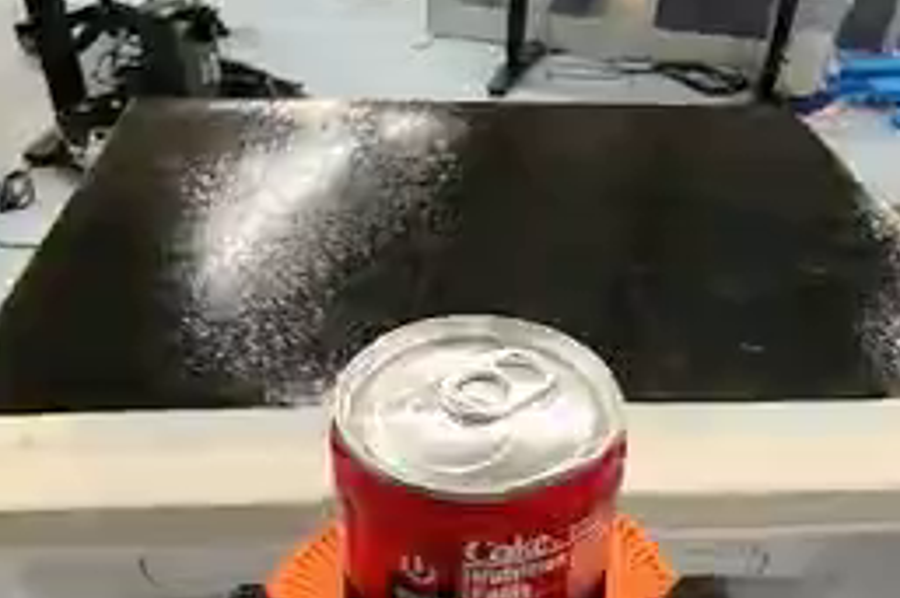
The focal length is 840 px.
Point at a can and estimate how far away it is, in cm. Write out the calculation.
Location: (478, 424)
Edge pixels: (348, 565), (602, 537)
Apparent size = √((602 − 348)² + (565 − 537)²) = 256 px
Physical size ≈ 5.0 cm
Distance from the camera = focal length × physical size / apparent size = 840 × 5.0 / 256 = 16.4 cm
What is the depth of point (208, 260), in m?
0.405
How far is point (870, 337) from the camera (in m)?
0.380
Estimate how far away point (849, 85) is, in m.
2.883
